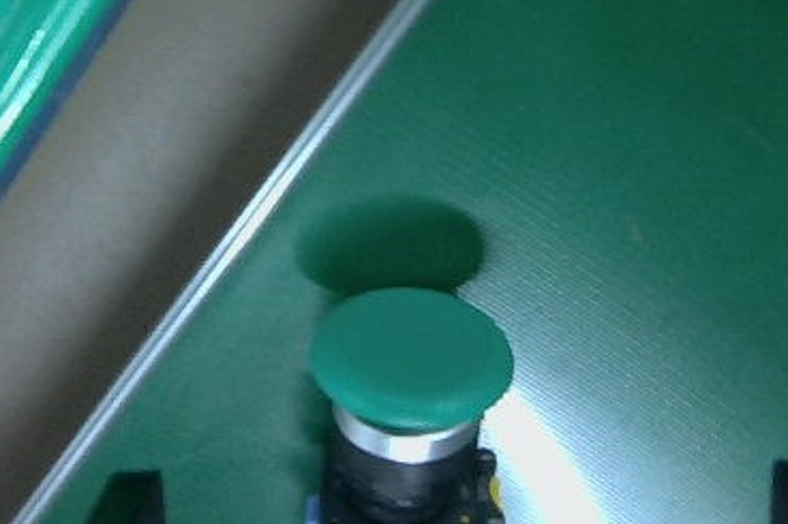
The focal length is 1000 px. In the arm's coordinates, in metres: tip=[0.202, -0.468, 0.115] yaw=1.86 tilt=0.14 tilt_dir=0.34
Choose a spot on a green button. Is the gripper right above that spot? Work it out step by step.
Green button: at (414, 360)
Going straight down, the gripper lands at: (450, 407)
Error right in the image ≈ -0.006 m
Error up in the image ≈ 0.006 m
Image right, in the arm's axes = (cos(yaw), sin(yaw)) = (cos(1.86), sin(1.86)) = (-0.285, 0.958)
Image up, in the arm's axes = (-sin(yaw), cos(yaw)) = (-0.958, -0.285)
Move = error right × image right + error up × image up = -0.006 × (-0.285, 0.958) + 0.006 × (-0.958, -0.285) = (-0.004, -0.007) m
Goal = tip + move = (0.202, -0.468) + (-0.004, -0.007) = (0.198, -0.475) m
Length of the move = √((-0.004)² + (-0.007)²) = 0.008 m
Lined up (within 0.02 m)? 0.008 < 0.02, so yes
